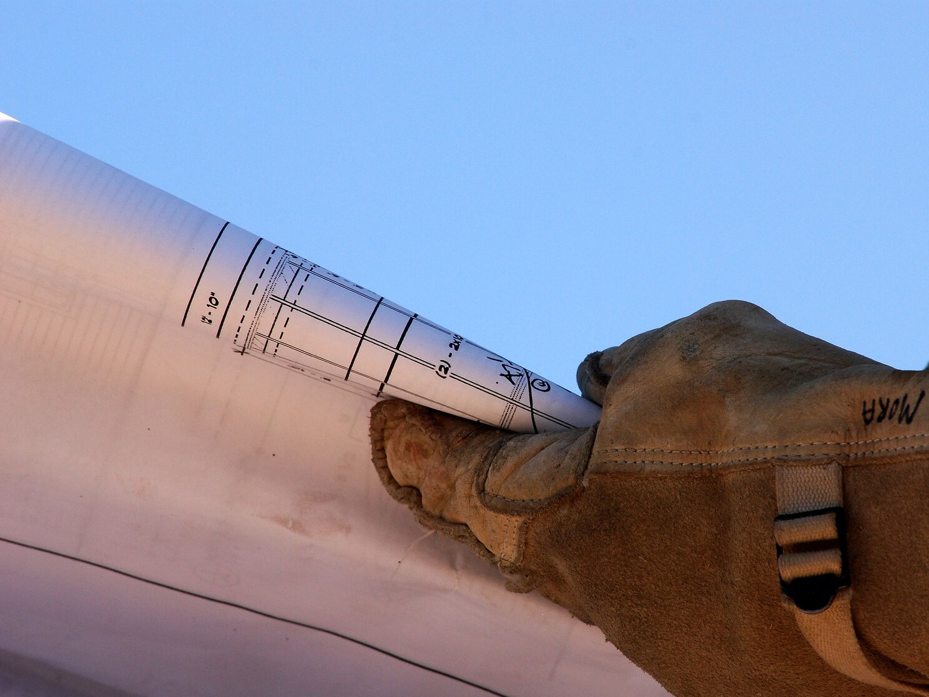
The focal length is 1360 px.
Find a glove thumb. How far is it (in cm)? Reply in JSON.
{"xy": [472, 473], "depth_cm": 46.4}
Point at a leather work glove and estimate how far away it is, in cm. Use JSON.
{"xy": [758, 527], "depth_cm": 36.5}
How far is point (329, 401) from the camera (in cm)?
50.8
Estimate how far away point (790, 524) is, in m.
0.350
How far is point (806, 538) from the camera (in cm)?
34.8
